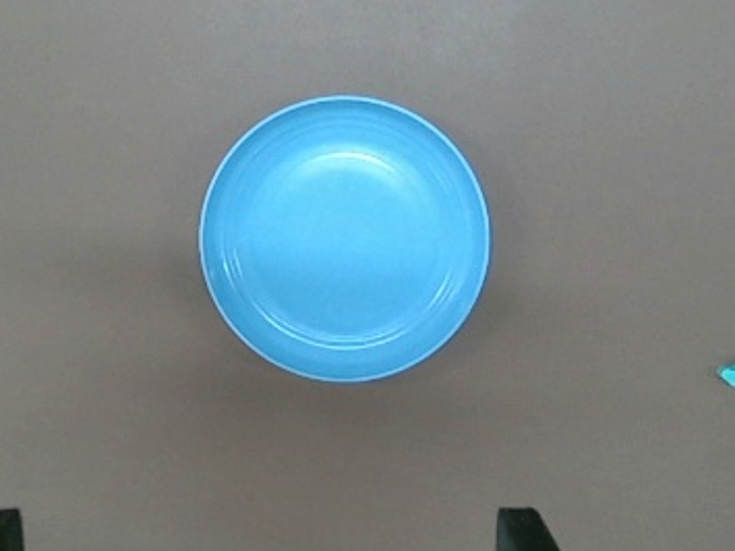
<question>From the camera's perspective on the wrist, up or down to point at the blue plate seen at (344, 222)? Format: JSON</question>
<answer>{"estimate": "up"}</answer>
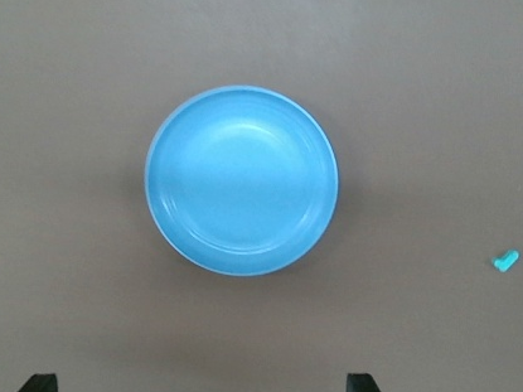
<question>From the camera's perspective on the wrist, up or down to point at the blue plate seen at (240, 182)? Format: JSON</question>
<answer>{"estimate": "up"}</answer>
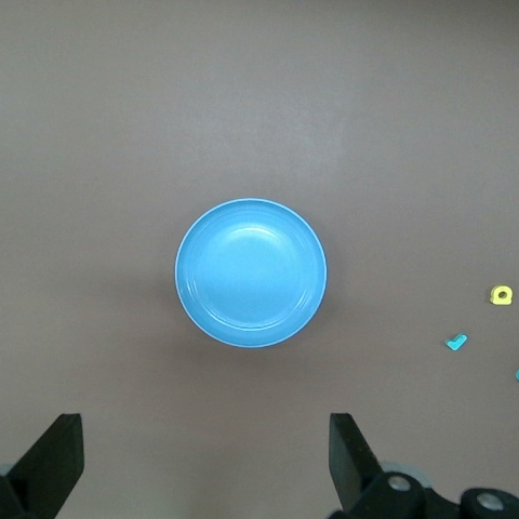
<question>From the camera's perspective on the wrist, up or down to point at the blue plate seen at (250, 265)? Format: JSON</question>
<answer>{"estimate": "up"}</answer>
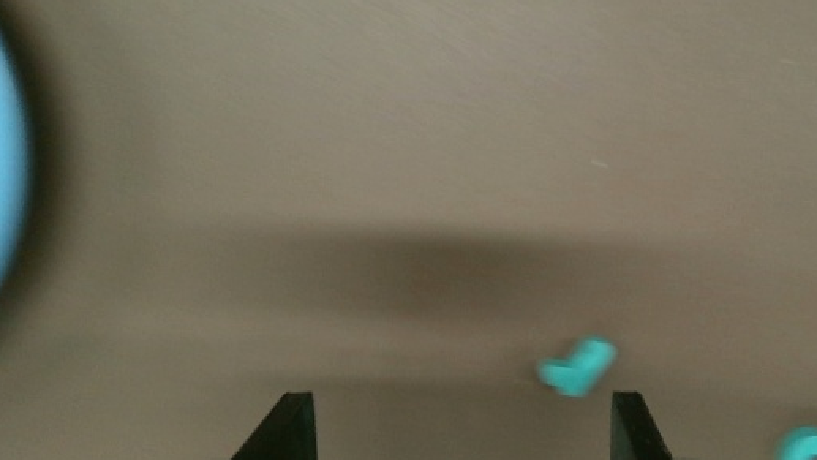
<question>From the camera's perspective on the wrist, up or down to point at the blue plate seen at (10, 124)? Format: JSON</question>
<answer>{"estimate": "up"}</answer>
